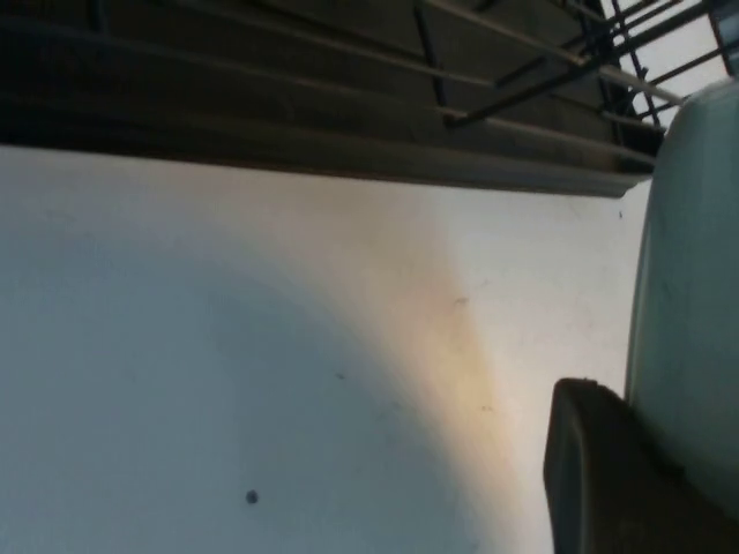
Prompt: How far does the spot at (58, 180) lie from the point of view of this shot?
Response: The depth is 16.3 centimetres.

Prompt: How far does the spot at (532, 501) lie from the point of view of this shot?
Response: The depth is 23.9 centimetres.

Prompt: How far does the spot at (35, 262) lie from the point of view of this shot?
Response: The depth is 15.4 centimetres.

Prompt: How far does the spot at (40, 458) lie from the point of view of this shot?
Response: The depth is 14.3 centimetres.

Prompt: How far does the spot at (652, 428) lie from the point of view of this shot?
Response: The depth is 9.9 centimetres.

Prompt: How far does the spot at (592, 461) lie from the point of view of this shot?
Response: The depth is 8.5 centimetres.

